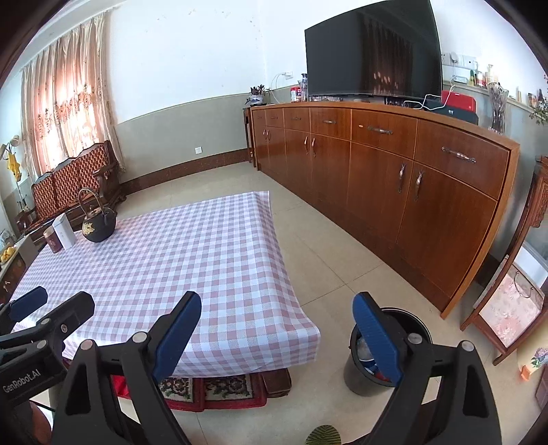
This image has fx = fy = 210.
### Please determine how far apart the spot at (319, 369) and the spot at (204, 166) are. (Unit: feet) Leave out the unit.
8.9

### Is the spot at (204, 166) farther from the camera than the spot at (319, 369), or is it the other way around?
spot at (204, 166)

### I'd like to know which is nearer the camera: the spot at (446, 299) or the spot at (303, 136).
spot at (446, 299)

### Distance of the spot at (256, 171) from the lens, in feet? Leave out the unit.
7.9

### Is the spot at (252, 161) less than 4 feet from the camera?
nope

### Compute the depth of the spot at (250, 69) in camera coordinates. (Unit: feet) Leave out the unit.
7.2

